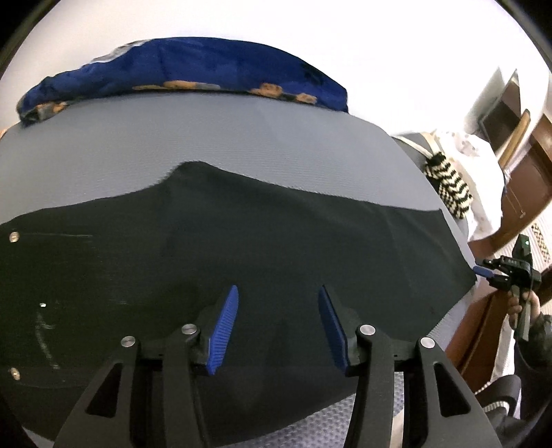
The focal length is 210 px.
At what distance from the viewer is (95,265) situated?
120mm

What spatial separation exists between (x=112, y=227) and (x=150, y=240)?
40 millimetres

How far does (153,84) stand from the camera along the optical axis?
0.273 meters

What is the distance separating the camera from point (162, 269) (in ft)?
0.471

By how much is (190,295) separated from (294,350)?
8.9 cm

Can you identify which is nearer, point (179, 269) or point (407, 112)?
point (179, 269)

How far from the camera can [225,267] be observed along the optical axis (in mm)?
165

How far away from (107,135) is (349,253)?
35.3 centimetres

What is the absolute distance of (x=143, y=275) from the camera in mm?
135

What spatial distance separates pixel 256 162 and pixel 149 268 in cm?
18.4

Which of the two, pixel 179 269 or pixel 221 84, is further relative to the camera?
pixel 221 84

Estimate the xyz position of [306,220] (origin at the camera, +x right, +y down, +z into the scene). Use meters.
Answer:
(0.033, -0.014, 0.225)

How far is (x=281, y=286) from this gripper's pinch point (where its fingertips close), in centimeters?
4.5

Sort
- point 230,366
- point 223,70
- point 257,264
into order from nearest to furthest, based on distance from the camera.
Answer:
point 230,366 → point 257,264 → point 223,70

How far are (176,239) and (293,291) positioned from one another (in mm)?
106

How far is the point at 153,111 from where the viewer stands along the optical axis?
25.9 cm

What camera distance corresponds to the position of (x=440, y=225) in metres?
0.372

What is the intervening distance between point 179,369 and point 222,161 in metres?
0.231

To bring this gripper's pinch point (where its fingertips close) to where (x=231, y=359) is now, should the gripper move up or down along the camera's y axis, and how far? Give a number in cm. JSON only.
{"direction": "down", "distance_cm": 5.4}

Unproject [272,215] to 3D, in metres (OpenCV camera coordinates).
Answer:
(-0.003, -0.018, 0.212)

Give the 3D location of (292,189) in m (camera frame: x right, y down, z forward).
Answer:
(0.020, -0.054, 0.254)

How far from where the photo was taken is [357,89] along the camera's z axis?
1.772 ft

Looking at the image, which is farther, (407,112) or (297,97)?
(407,112)

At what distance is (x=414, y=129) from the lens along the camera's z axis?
29.89 inches

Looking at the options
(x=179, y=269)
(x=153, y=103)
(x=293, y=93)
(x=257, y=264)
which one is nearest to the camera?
(x=179, y=269)

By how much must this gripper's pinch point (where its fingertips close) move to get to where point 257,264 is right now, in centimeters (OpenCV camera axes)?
(-1.6, -0.9, 4.6)

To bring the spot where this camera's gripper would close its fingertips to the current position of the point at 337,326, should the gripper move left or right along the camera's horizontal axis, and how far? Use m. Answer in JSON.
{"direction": "right", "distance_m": 0.026}
